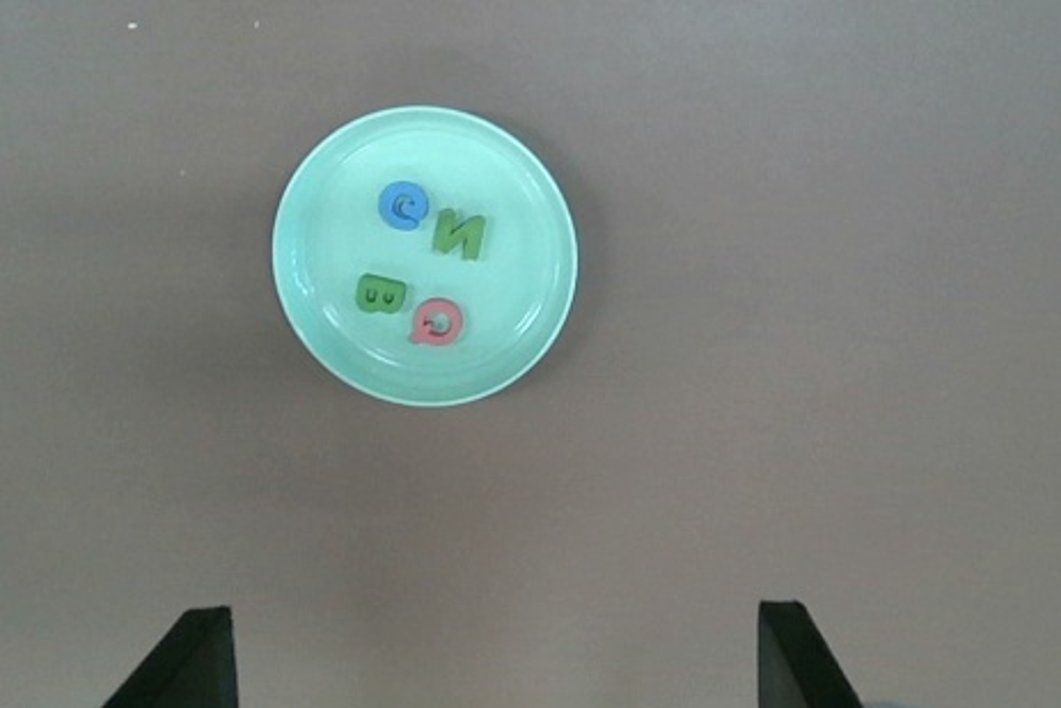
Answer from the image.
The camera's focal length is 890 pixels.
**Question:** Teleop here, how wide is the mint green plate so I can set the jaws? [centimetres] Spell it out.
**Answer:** Twenty centimetres.

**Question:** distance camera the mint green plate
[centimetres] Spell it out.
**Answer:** Fifty-nine centimetres.

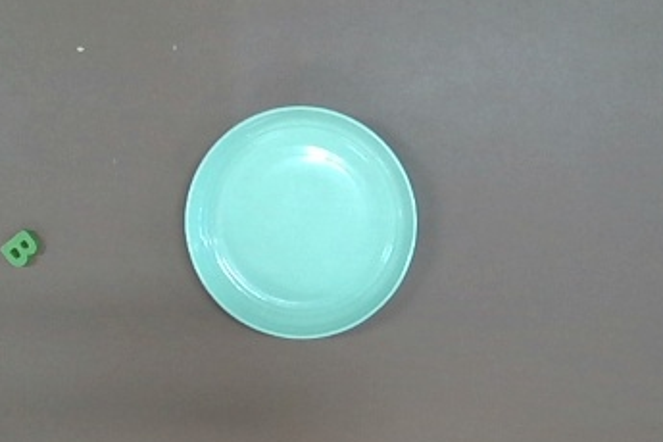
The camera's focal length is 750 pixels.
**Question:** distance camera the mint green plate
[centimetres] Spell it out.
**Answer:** Sixty-five centimetres.

